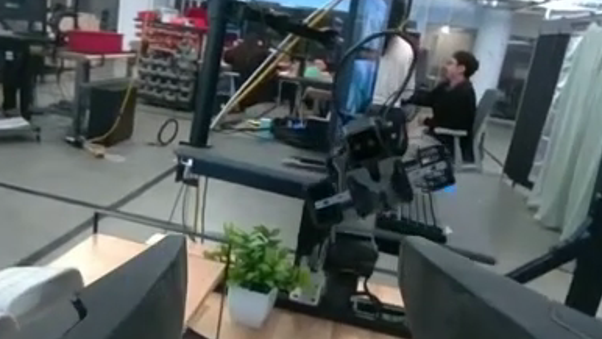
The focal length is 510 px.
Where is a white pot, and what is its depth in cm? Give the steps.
Pixel: (250, 305)
Opposite edges: (228, 305), (269, 310)
Size in pixels = sqrt((269 - 228)^2 + (310 - 305)^2) = 41 px
True size ≈ 6.9 cm
Distance from the camera = focal length * true size / size in pixels = 510 * 6.9 / 41 = 85.8 cm
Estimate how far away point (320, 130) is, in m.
1.486
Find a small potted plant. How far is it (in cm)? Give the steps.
Pixel: (264, 274)
Opposite edges: (224, 229), (273, 302)
Size in pixels = sqrt((273 - 224)^2 + (302 - 229)^2) = 88 px
True size ≈ 14.1 cm
Distance from the camera = focal length * true size / size in pixels = 510 * 14.1 / 88 = 81.7 cm
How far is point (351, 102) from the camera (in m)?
1.073
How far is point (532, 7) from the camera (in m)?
4.673
